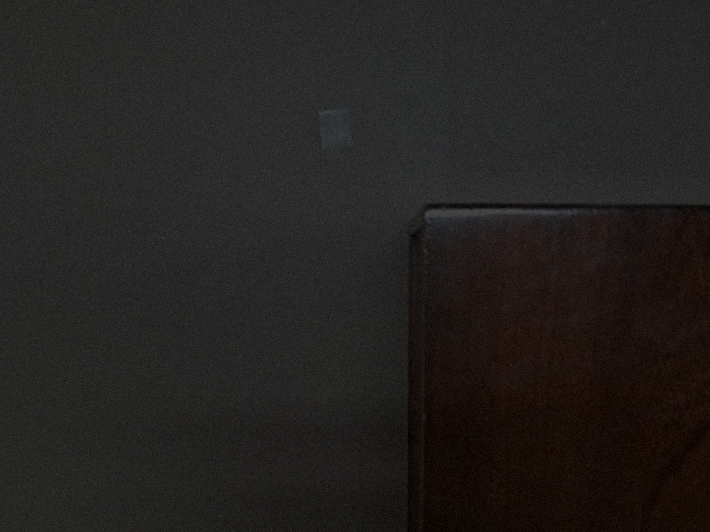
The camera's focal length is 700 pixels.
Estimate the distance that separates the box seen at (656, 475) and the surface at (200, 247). About 15.2 in.
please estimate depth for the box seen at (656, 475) About 14.4 in.
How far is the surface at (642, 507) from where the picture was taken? About 14.4 in.
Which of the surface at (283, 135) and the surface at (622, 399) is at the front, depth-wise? The surface at (622, 399).
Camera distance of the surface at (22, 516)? About 23.1 in.
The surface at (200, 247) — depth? About 22.9 in.
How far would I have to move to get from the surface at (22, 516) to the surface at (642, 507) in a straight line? About 19.9 in.
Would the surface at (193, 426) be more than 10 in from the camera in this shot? Yes.
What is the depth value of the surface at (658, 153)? About 22.6 in.
